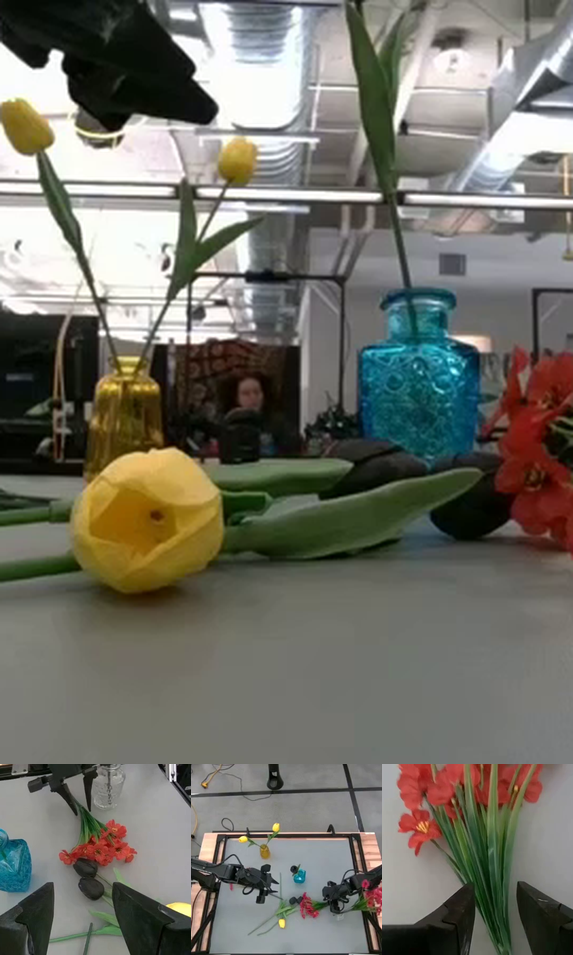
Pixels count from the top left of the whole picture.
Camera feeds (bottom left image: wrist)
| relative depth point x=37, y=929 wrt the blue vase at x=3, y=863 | -6.3 in |
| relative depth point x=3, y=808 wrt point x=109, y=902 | 4.6 in |
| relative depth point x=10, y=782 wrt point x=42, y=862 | 5.6 in |
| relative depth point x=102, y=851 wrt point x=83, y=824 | -3.5 in |
